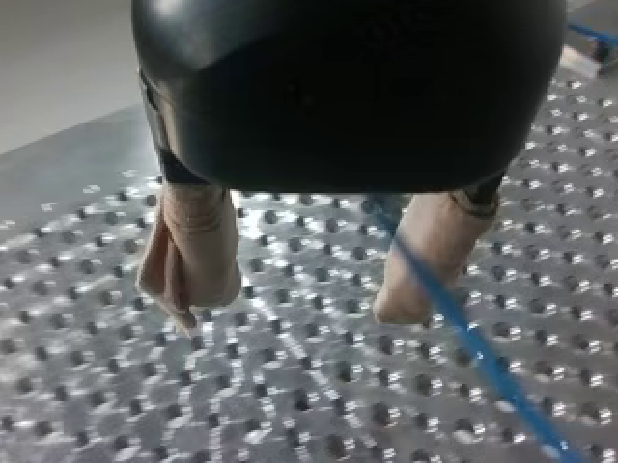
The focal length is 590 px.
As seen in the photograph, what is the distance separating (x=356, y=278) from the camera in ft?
0.79

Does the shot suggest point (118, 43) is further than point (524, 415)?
Yes

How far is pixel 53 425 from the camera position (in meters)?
0.20

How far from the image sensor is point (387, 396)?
0.21 m

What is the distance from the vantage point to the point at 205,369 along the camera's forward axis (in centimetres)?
21.2

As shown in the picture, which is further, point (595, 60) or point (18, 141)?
point (595, 60)

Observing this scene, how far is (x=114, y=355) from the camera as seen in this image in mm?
214

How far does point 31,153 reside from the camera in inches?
11.21

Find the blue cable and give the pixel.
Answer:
[464, 334]

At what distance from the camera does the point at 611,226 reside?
0.26m

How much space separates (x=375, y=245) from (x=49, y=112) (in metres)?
0.19

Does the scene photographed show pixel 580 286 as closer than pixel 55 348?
No

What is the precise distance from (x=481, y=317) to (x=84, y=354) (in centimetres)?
15.2

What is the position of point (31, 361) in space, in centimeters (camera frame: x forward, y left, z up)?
(21.2, 10.2, -4.8)

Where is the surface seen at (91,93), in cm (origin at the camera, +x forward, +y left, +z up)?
(32.4, 12.1, 7.7)

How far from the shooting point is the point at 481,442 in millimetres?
197

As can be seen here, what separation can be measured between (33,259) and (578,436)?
0.22 m
